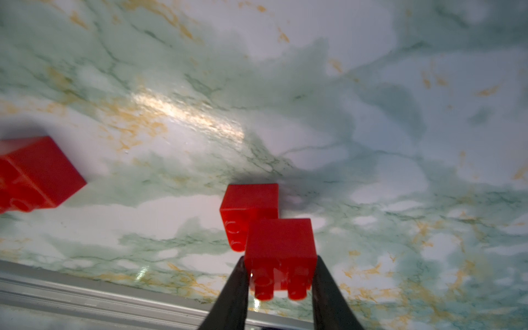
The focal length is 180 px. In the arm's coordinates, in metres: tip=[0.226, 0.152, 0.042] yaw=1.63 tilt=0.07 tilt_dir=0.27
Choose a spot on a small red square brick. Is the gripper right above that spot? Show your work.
Small red square brick: at (280, 243)
Spot straight below the gripper: (275, 266)
Error right in the picture: about 0.002 m
Error up in the picture: about 0.019 m
Picture right, in the arm's axes = (cos(yaw), sin(yaw)) = (cos(1.63), sin(1.63)) = (-0.059, 0.998)
Picture up, in the arm's axes = (-sin(yaw), cos(yaw)) = (-0.998, -0.059)
Move = error right * picture right + error up * picture up = 0.002 * (-0.059, 0.998) + 0.019 * (-0.998, -0.059) = (-0.019, 0.001) m
Goal = tip + move = (0.226, 0.152) + (-0.019, 0.001) = (0.207, 0.153) m
Distance to move = sqrt((-0.019)^2 + 0.001^2) = 0.019 m
Lined up (within 0.02 m)? 0.019 < 0.02, so yes
